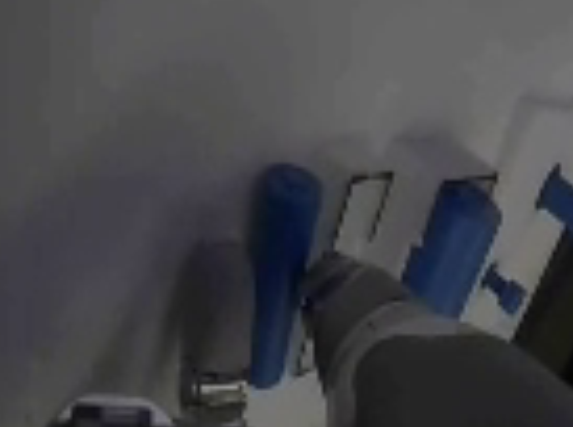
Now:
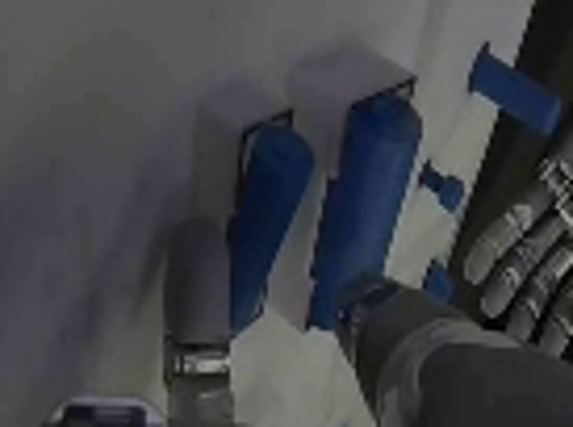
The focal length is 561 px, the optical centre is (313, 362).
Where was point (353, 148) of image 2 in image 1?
[436, 224]
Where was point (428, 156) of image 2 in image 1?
[494, 261]
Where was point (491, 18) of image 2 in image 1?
[563, 143]
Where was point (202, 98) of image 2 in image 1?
[315, 145]
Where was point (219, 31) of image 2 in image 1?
[338, 90]
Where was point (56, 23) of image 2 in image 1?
[214, 38]
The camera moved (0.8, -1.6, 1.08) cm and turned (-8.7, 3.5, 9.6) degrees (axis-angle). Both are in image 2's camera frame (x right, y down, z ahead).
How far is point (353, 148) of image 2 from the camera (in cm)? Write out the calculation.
Same point in image 1: (436, 224)
Lens distortion: too large to triangulate
Estimated depth ≈ 14.5 cm
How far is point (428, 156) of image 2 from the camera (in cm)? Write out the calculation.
Same point in image 1: (494, 261)
Lens distortion: too large to triangulate
Estimated depth ≈ 24.5 cm
